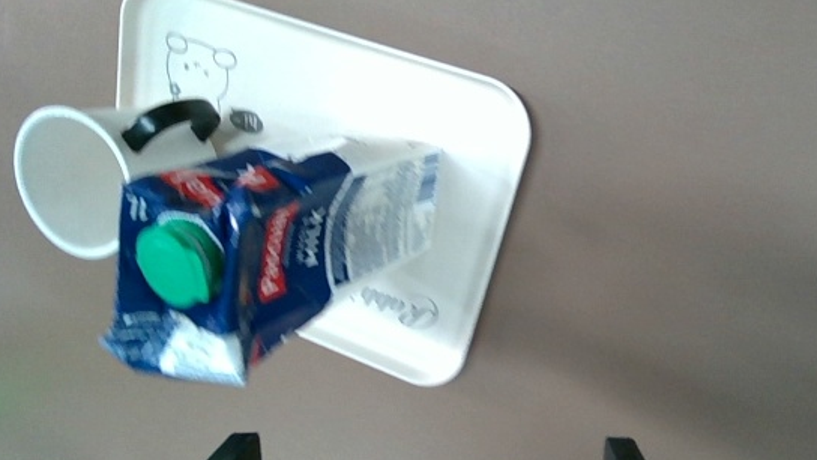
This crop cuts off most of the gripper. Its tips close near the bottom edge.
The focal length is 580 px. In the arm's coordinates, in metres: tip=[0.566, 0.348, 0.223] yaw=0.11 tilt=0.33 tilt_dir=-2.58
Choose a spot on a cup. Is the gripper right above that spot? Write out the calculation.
Cup: pixel (77, 155)
Where the gripper would land: (559, 246)
Gap right in the image: about -0.323 m
Gap up in the image: about 0.058 m
Image right, in the arm's axes = (cos(yaw), sin(yaw)) = (cos(0.11), sin(0.11)) = (0.994, 0.110)
Image up, in the arm's axes = (-sin(yaw), cos(yaw)) = (-0.110, 0.994)
Move = gap right * image right + gap up * image up = -0.323 * (0.994, 0.110) + 0.058 * (-0.110, 0.994) = (-0.327, 0.022) m
New position = tip + move = (0.566, 0.348) + (-0.327, 0.022) = (0.239, 0.370) m
Length of the move = sqrt((-0.327)^2 + 0.022^2) = 0.328 m
Lined up (within 0.02 m)? 0.328 >= 0.02, so no
